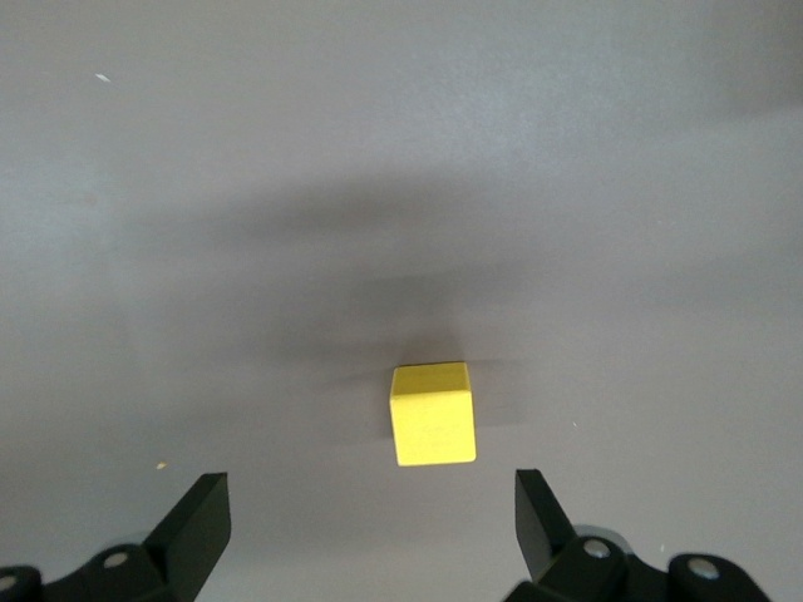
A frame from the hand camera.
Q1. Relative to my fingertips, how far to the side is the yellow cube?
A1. right: 1.1 in

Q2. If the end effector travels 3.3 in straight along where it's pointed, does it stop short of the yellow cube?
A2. yep

